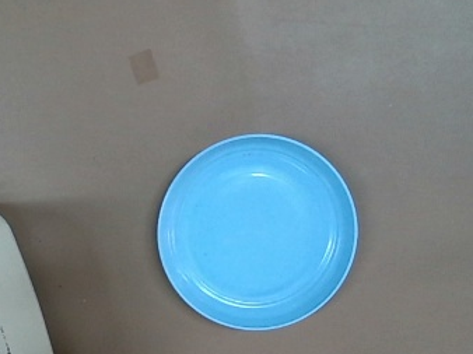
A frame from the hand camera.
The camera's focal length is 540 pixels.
<question>Looking at the picture, what's the actual width of the blue plate? Round it.</question>
<answer>8 in.</answer>
<question>What distance separates the toaster from the camera? Round it.</question>
<answer>19 in.</answer>
<question>Give me the depth of the blue plate. Round it.</question>
<answer>22 in.</answer>
